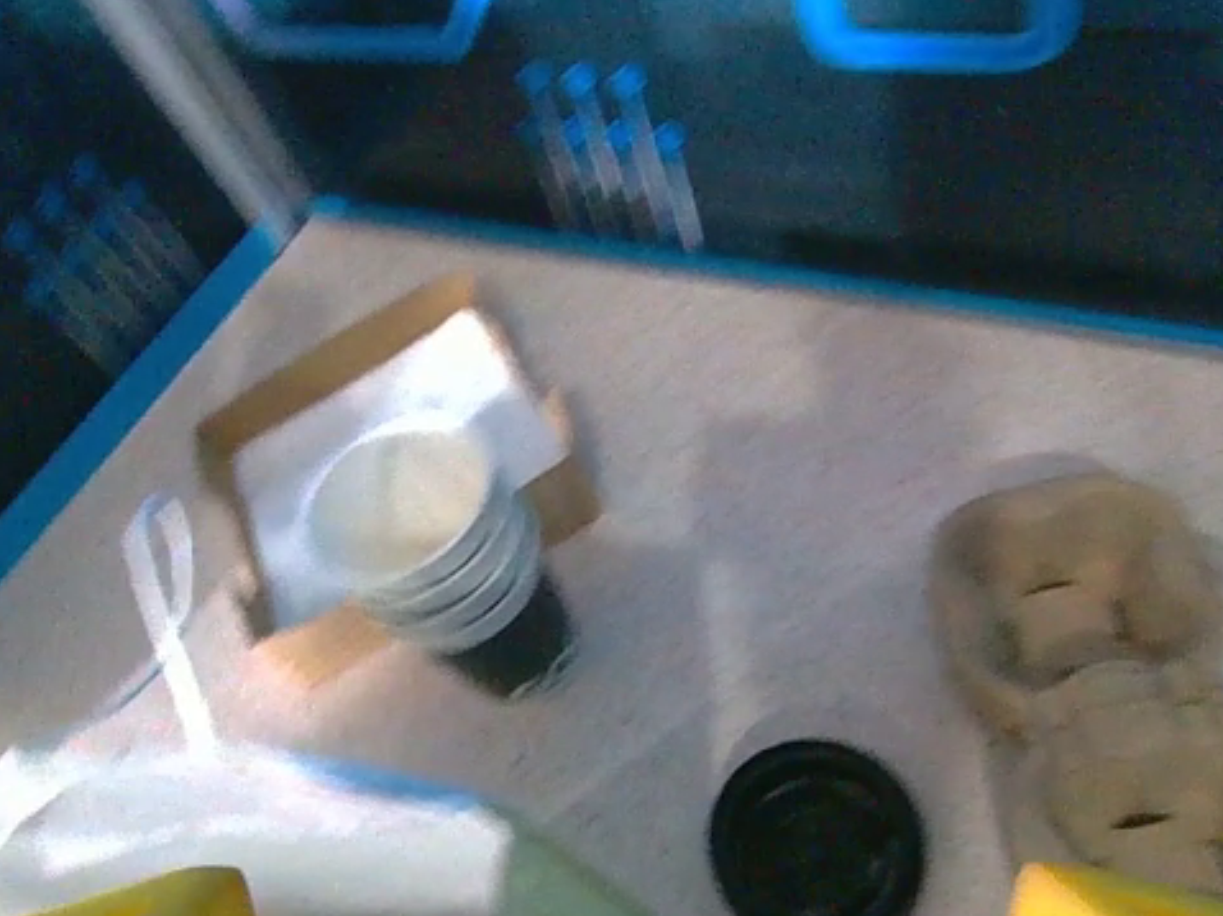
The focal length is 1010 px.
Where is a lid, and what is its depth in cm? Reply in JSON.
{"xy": [812, 830], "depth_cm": 43.6}
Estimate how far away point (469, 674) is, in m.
0.498
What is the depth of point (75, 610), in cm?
69.5
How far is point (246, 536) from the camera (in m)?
0.655
